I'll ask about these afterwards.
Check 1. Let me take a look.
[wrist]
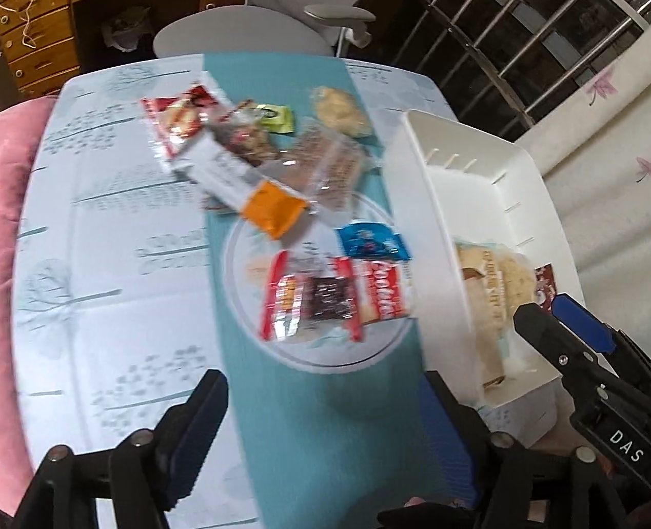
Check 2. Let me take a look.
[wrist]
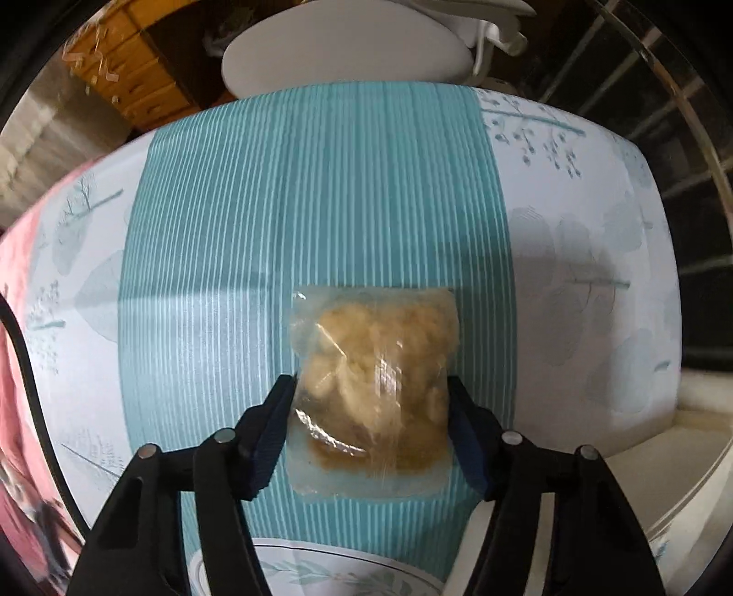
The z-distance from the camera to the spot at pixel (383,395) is 83 millimeters.
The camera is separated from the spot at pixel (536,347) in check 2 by 108 millimeters.
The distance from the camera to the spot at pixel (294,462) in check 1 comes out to 237 millimeters.
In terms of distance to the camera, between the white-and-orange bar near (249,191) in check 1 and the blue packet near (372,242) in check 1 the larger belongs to the blue packet.
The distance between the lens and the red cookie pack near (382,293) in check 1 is 307 millimeters.
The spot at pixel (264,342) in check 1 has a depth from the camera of 270 millimeters.
